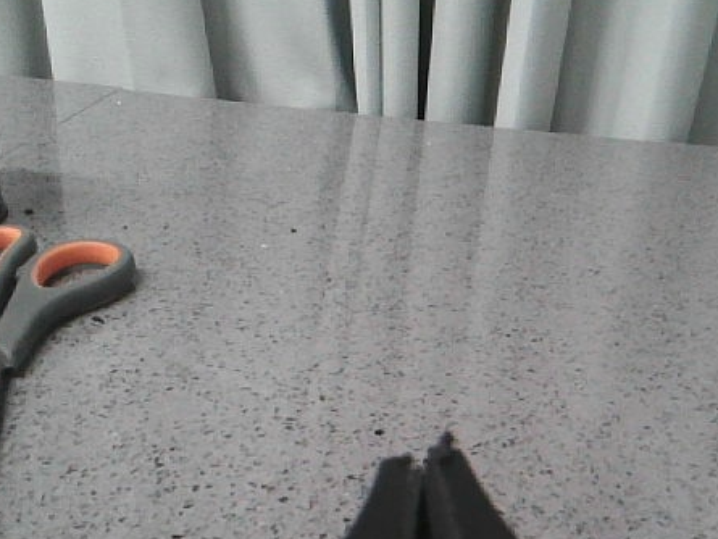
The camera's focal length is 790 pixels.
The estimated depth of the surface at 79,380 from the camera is 0.279m.
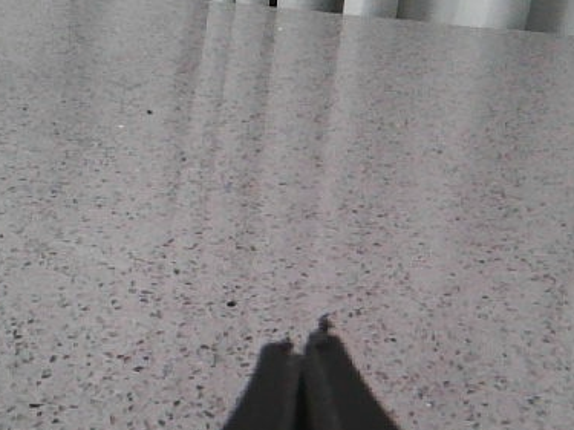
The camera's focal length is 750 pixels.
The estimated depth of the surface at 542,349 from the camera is 0.252m.
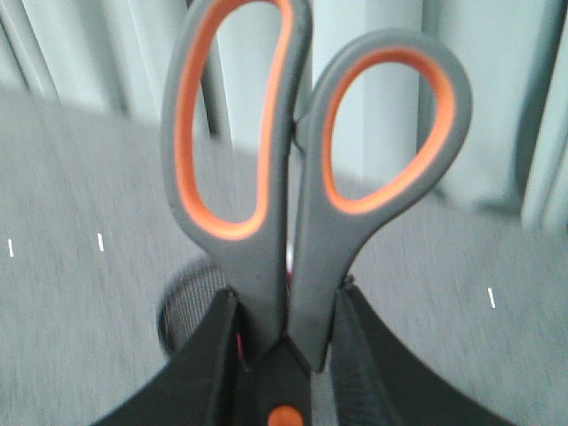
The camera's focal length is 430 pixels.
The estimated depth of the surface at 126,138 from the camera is 0.617m.
